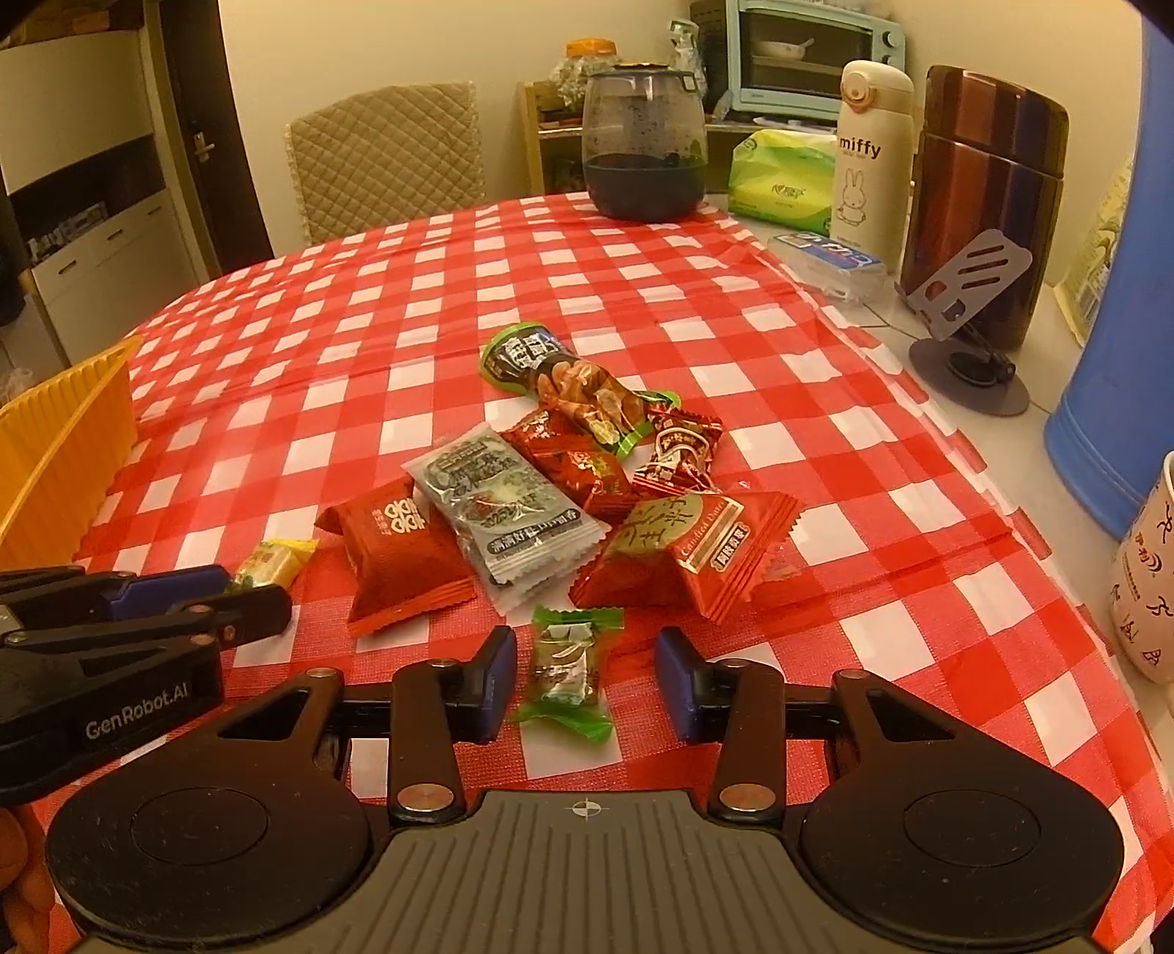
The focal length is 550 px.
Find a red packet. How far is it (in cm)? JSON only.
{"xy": [698, 551], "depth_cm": 15.3}
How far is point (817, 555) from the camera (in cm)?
19.4
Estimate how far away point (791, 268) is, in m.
0.364
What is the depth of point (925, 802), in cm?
4.9
